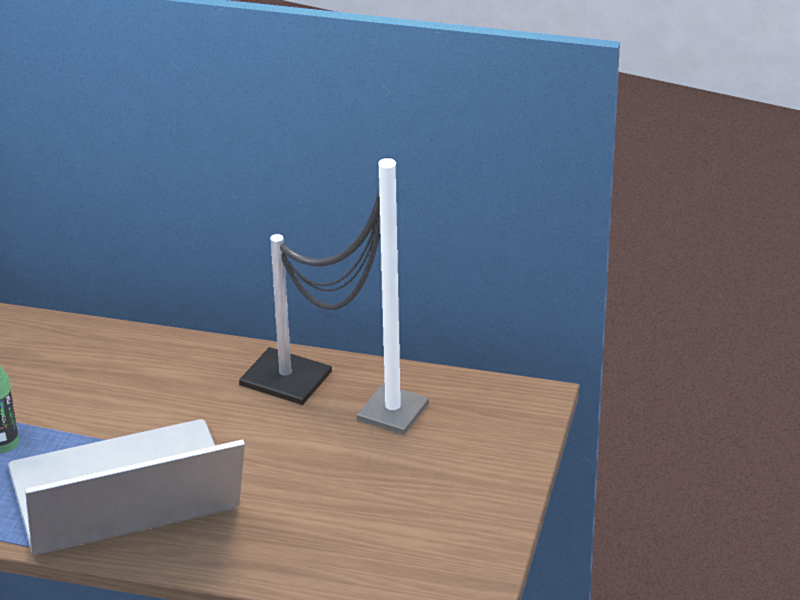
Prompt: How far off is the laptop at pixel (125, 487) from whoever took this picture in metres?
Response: 2.80 metres.

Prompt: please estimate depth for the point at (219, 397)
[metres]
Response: 3.18 metres.

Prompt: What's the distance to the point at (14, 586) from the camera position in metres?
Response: 4.06 metres.

